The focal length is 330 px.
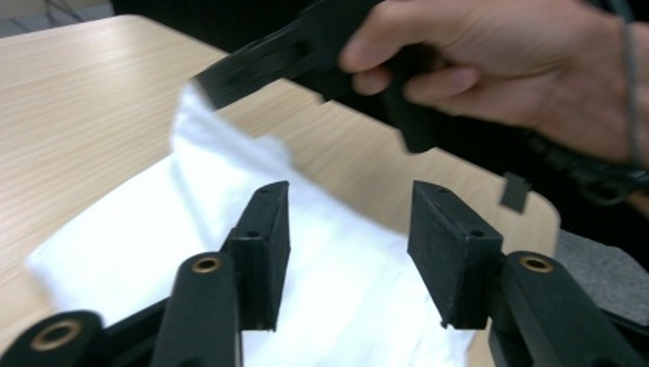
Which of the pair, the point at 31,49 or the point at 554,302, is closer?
the point at 554,302

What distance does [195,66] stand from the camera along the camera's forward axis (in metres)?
0.381

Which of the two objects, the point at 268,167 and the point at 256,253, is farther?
the point at 268,167

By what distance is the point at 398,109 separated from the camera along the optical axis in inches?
8.18

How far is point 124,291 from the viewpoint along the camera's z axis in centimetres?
18.3

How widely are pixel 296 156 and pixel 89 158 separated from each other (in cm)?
16.0

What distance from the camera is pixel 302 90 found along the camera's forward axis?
0.367m

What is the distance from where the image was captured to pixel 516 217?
0.861 feet

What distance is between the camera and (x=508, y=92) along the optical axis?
0.604 feet

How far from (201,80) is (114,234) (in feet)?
0.366

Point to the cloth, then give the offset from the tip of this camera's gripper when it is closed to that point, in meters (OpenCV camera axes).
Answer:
[138, 230], offset (-0.129, 0.022, 0.099)

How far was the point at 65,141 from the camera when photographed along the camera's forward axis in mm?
265

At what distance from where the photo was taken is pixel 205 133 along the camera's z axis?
29.2 cm

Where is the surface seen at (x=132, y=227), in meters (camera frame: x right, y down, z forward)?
(-0.125, 0.028, 0.214)

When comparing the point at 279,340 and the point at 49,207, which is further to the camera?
the point at 49,207

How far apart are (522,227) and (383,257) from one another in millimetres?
121

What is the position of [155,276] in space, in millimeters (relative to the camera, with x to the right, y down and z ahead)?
(-98, 54, 192)

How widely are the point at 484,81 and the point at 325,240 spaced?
0.137 m
